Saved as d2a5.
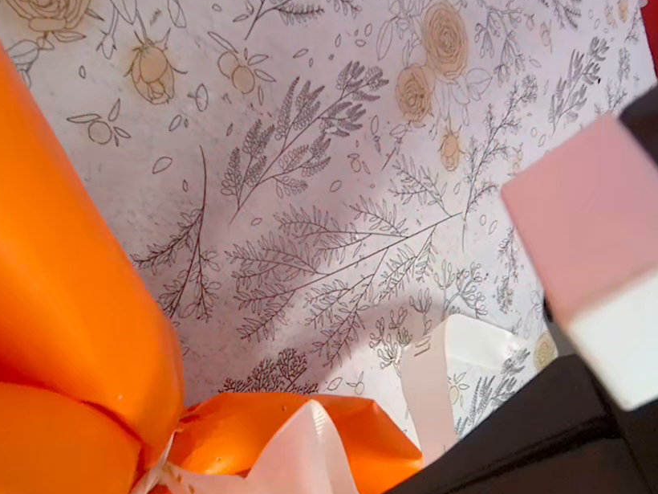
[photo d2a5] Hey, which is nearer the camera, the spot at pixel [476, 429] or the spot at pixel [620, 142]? The spot at pixel [620, 142] is nearer.
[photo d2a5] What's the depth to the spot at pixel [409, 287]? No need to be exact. Maybe 294 mm.
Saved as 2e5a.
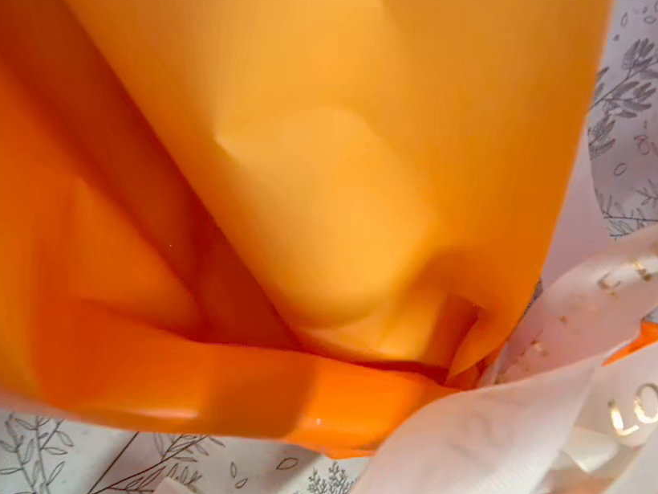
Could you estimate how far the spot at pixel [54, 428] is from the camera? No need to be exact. It's 178 mm away.
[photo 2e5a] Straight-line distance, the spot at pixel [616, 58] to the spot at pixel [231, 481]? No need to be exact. Around 237 mm.
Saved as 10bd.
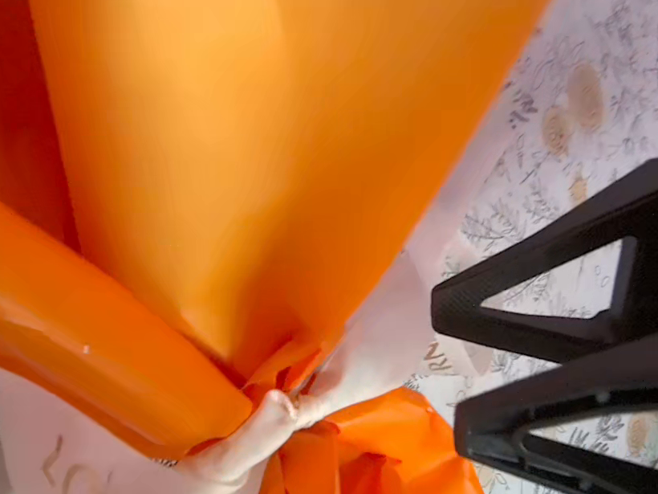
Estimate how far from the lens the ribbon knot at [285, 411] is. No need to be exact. About 135 mm from the camera.
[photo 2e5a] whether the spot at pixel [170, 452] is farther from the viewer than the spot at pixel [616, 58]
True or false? False
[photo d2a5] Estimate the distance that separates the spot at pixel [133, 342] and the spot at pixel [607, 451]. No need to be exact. Around 112 mm, point to point.
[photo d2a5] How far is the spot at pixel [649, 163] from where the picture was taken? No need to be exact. Looks like 74 mm.
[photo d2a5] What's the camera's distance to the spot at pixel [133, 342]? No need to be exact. That's 121 mm.
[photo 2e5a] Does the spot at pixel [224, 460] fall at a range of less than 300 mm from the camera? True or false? True
